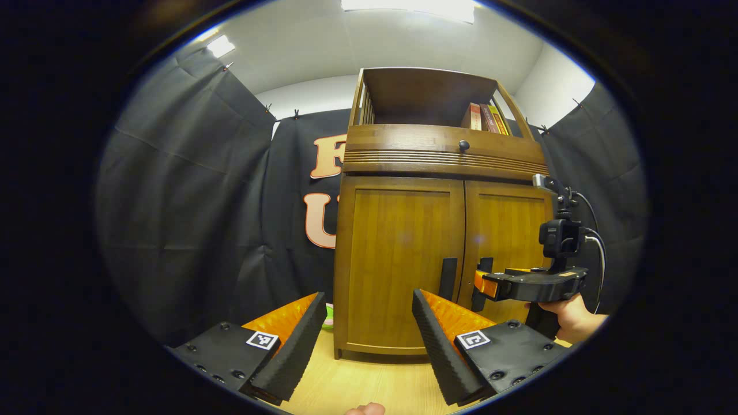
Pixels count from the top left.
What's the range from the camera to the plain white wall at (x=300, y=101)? Roughly 1763 millimeters.
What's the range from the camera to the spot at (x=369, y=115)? Roughly 724 millimeters.
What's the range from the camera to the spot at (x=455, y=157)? Roughly 394 millimeters.
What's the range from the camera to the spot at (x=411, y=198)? Roughly 405 millimeters.
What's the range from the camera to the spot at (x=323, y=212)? Roughly 951 millimeters.
